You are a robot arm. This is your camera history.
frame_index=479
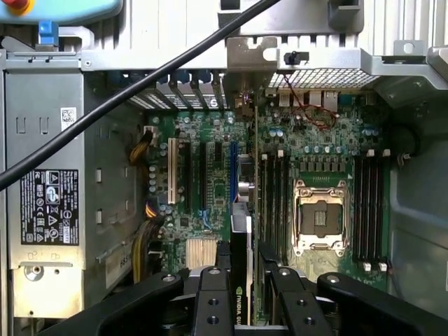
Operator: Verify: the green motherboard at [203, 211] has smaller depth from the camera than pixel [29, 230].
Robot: no
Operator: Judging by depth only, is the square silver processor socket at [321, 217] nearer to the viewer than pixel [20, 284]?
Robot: no
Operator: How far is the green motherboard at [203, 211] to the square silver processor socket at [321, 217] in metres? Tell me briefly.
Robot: Approximately 0.16 m.
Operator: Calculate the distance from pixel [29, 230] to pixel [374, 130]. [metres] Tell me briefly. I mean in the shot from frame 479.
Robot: It's about 0.39 m.
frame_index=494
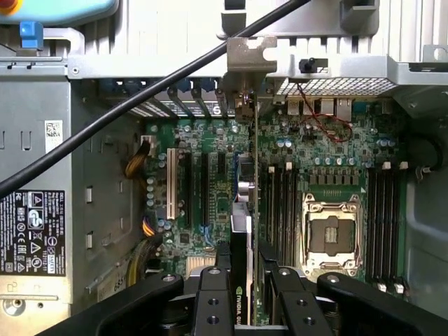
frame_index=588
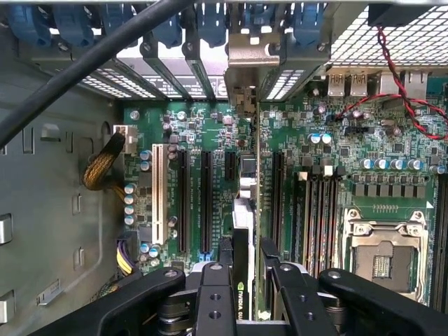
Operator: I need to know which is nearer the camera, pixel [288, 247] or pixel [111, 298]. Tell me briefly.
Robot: Pixel [111, 298] is nearer.
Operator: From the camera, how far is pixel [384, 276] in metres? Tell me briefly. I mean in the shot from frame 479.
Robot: That's 0.36 m.
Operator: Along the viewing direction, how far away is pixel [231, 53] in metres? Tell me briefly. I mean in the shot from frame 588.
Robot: Around 0.13 m.
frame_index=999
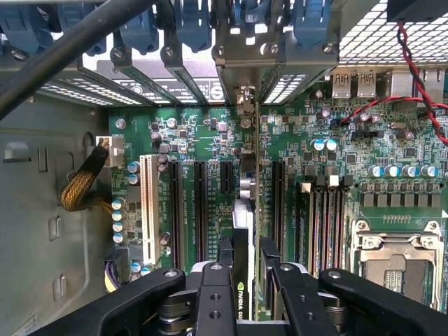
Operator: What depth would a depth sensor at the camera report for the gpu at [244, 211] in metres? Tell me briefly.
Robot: I'd estimate 0.15 m.
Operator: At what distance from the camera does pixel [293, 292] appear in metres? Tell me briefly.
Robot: Maybe 0.09 m.
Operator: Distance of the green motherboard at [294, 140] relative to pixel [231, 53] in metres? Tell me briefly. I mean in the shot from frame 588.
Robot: Looks like 0.13 m.
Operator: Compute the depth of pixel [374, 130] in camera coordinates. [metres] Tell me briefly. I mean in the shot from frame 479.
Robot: The depth is 0.35 m.
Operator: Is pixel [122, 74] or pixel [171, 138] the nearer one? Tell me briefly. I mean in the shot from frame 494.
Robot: Pixel [122, 74] is closer.
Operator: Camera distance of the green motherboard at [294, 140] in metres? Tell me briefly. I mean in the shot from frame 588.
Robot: That's 0.24 m.
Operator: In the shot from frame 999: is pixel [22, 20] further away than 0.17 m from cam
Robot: no
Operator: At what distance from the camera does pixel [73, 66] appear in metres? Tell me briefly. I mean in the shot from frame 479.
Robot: Its depth is about 0.22 m.
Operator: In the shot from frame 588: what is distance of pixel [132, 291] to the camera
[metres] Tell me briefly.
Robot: It's 0.09 m away.
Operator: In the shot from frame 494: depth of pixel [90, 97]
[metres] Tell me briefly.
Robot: I'd estimate 0.22 m.
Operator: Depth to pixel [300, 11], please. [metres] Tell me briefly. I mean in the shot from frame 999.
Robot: The depth is 0.09 m.
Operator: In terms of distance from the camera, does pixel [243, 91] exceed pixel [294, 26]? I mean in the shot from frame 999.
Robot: yes
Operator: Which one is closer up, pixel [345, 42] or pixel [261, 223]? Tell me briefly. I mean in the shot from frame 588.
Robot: Pixel [345, 42], it seems.
